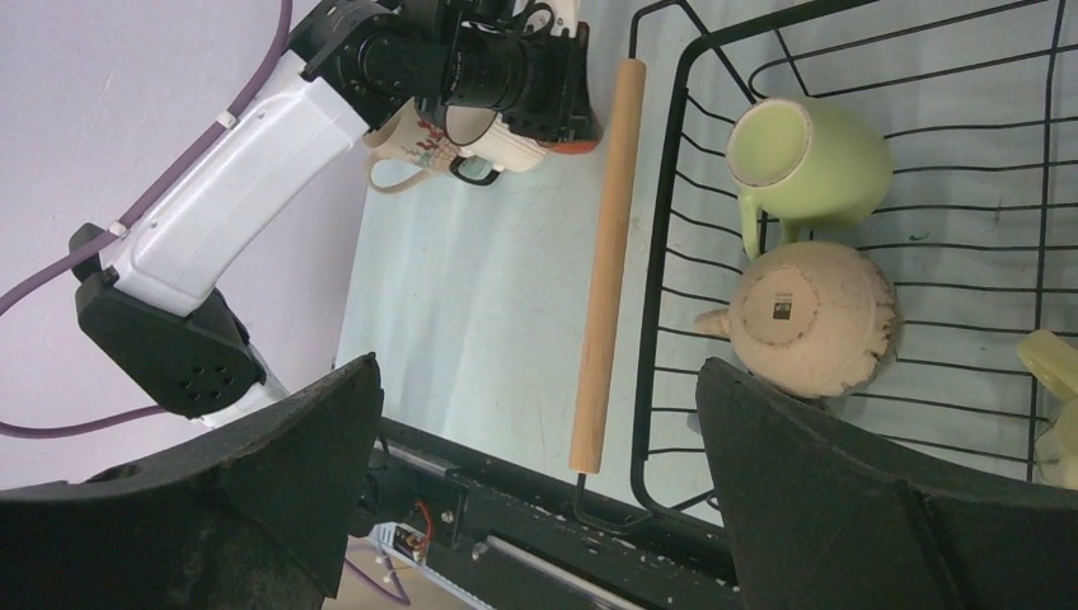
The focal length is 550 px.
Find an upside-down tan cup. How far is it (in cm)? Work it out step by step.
Position in the image: (814, 318)
Opposite edges: (747, 268), (879, 368)
Size in the image = √((879 - 747)² + (368 - 268)²) = 166 px
Physical size ≈ 9.5 cm
Distance from the camera = focal length × physical size / size in the image = 550 × 9.5 / 166 = 31.5 cm
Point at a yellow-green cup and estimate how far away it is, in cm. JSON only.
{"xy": [814, 159], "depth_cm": 32.2}
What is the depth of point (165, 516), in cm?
6.3
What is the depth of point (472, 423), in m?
0.646
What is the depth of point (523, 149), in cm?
60.6
